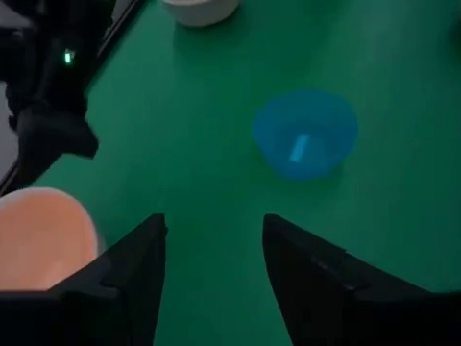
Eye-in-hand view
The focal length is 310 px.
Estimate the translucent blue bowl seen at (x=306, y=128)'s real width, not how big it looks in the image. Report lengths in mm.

Close to 120 millimeters.

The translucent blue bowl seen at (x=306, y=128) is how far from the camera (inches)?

Around 16.4 inches.

